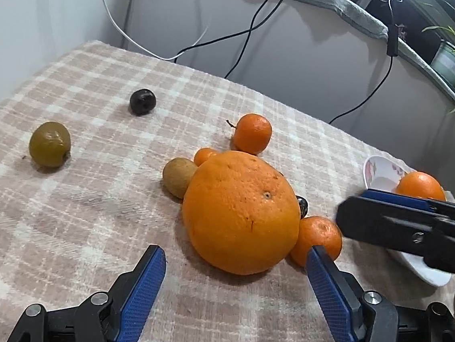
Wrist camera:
**Question:** I need the width of the big orange near (243, 212). In cm, please.
**Answer:** 6.9 centimetres

**Question:** what's the real distance the checked tablecloth near (39, 238) to the big orange near (243, 212)
In cm, please.
**Answer:** 12.0 centimetres

**Question:** How far from the camera would you say the big orange near (243, 212) is? In cm, please.
**Answer:** 12.1 centimetres

**Question:** The checked tablecloth near (39, 238) is how far from the camera? In cm, please.
**Answer:** 10.8 centimetres

